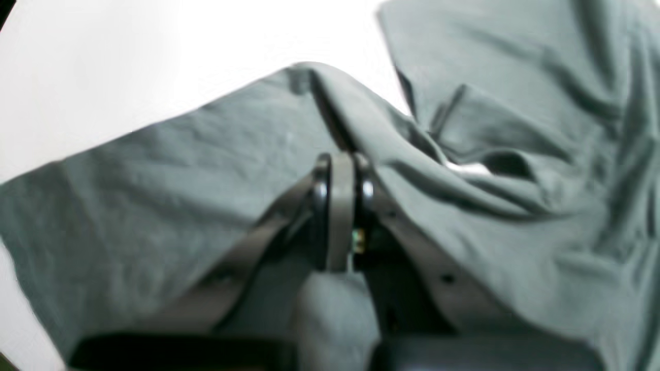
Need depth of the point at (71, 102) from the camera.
0.18 metres.
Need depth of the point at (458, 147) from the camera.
0.18 metres.
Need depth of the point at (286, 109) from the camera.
0.18 metres.
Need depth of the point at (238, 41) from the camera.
0.18 metres.
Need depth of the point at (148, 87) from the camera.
0.18 metres.
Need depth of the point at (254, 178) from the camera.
0.18 metres.
